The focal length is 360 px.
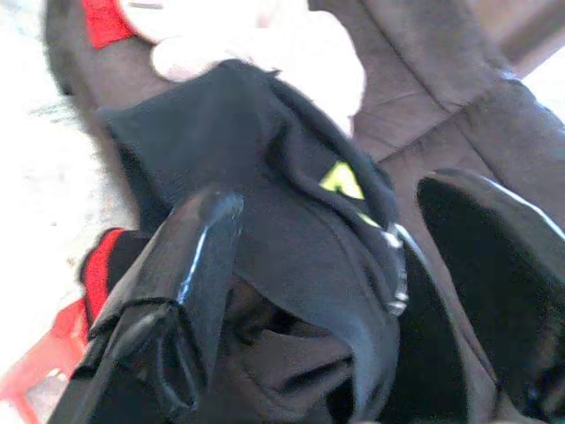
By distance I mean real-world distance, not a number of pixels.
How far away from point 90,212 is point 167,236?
101.5cm

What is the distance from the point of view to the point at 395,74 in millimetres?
958

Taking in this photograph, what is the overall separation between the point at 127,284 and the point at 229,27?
0.823m

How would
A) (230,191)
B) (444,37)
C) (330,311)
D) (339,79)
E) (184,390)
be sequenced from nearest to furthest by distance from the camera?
(184,390), (230,191), (330,311), (339,79), (444,37)

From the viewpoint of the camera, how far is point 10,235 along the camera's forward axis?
0.815 metres

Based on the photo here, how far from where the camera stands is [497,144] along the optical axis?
2.936 ft

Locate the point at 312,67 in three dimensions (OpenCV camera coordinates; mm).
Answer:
(55, -280, 719)

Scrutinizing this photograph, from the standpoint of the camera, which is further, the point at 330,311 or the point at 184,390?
the point at 330,311

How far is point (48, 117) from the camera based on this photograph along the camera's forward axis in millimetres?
1041

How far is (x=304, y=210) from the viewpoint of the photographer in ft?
0.567

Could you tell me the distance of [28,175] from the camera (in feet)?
2.999

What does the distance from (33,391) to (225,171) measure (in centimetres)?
64.0

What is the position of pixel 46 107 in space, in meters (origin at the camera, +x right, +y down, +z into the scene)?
(-0.714, -0.295, 1.054)

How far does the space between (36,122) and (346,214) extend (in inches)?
44.30

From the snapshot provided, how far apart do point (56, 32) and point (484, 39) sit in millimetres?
1158

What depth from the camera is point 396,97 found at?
956 millimetres

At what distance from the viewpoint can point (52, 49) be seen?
1.016 meters

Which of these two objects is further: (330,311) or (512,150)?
(512,150)

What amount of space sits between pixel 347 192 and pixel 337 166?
1.7 cm

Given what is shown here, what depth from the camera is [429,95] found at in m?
0.946

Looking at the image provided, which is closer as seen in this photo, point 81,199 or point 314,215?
point 314,215

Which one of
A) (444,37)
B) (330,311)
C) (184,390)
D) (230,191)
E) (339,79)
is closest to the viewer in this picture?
(184,390)

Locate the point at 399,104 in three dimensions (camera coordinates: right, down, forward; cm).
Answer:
(30.4, -27.3, 95.5)
